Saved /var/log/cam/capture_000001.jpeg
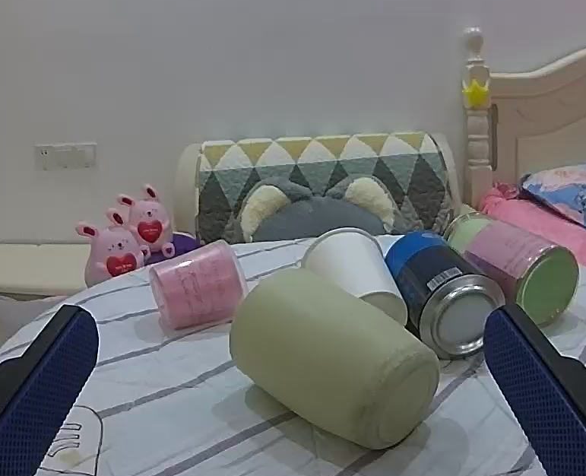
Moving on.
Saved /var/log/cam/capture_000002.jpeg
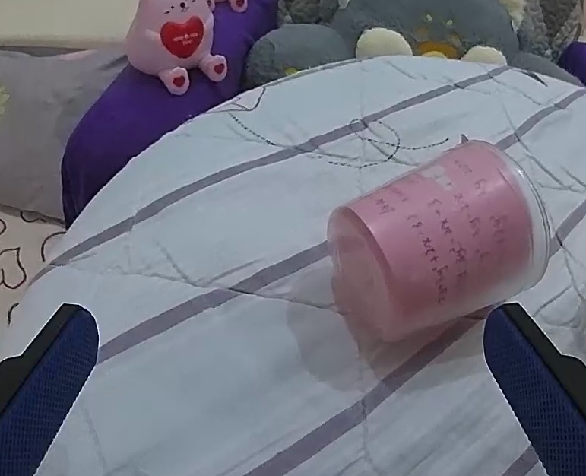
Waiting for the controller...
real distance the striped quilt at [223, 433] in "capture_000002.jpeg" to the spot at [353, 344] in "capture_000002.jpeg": 59 millimeters
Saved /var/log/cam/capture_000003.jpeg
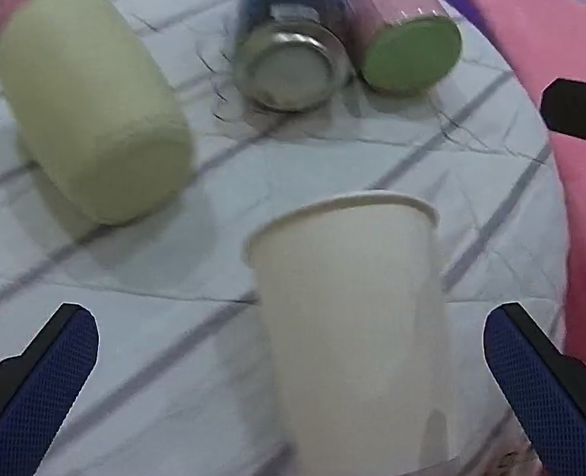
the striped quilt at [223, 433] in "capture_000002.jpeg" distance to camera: 149 millimeters
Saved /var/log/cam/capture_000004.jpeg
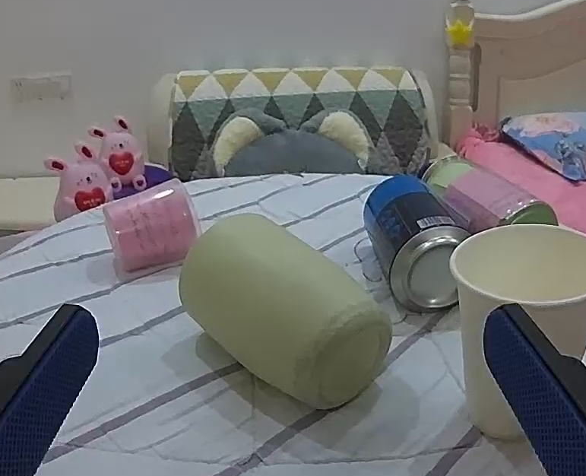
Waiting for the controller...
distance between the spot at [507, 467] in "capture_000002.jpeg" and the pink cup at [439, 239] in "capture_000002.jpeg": 89 millimeters
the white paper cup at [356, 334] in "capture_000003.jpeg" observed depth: 144 millimeters
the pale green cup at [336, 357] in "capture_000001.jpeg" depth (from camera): 226 millimeters
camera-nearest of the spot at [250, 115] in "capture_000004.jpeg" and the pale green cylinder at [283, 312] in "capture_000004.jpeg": the pale green cylinder at [283, 312] in "capture_000004.jpeg"
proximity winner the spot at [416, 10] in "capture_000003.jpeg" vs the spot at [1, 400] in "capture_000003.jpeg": the spot at [1, 400] in "capture_000003.jpeg"
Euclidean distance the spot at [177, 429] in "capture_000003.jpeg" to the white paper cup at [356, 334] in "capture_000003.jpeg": 76 millimeters
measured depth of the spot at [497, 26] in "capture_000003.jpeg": 670 millimeters
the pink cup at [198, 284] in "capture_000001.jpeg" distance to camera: 363 millimeters
